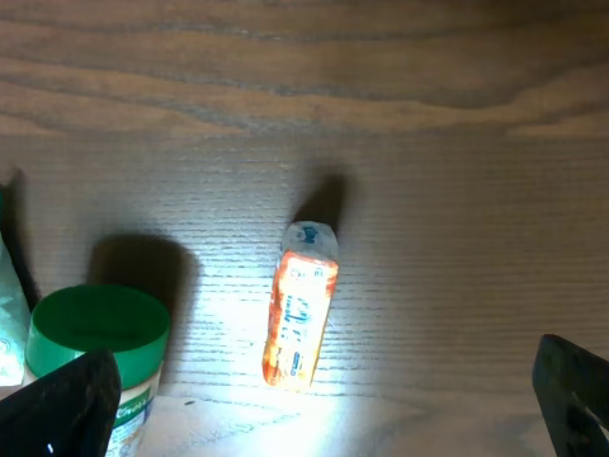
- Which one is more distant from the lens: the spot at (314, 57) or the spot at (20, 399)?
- I'd go with the spot at (314, 57).
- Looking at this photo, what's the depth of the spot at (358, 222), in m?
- Its depth is about 0.235 m.
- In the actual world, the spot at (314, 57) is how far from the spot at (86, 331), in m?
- Straight line: 0.177 m.
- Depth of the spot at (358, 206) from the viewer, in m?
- About 0.233 m.
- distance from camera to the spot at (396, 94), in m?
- The camera is 0.215 m from the spot at (396, 94).
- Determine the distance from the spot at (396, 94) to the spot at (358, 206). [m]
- 0.063 m
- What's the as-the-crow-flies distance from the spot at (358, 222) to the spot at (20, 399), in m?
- Around 0.186 m.
